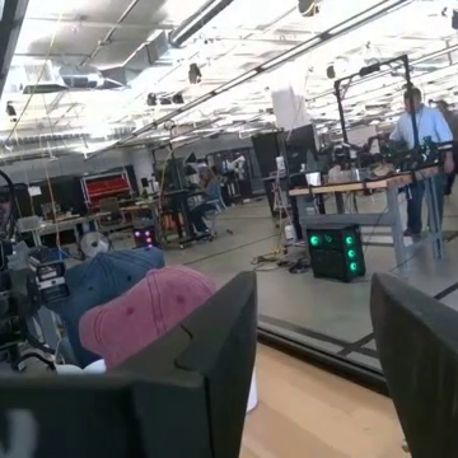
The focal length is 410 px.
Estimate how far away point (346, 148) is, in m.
3.839
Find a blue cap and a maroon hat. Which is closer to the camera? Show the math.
Blue cap: at (104, 277), depth ≈ 61.4 cm
Maroon hat: at (126, 323), depth ≈ 50.8 cm
Depths: 50.8 < 61.4
Answer: maroon hat
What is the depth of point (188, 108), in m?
4.949
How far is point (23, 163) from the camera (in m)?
4.606
